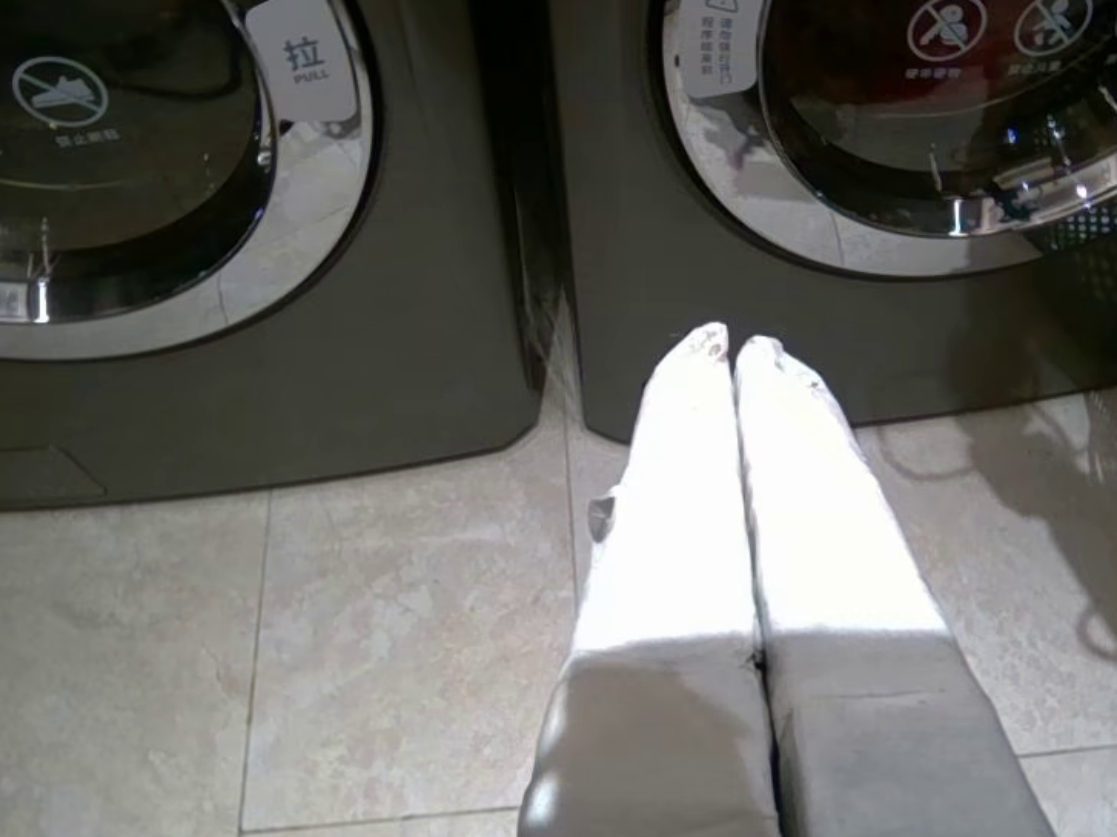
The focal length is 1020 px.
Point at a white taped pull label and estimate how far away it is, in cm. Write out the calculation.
Position in the image: (718, 23)
Opposite edges: (676, 28), (756, 35)
Size in the image = √((756 - 676)² + (35 - 28)²) = 80 px
Real size ≈ 5.2 cm
Depth = focal length × real size / size in the image = 1020 × 5.2 / 80 = 66.3 cm
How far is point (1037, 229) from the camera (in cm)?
85.9
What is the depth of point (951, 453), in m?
1.145
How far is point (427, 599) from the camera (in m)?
1.071
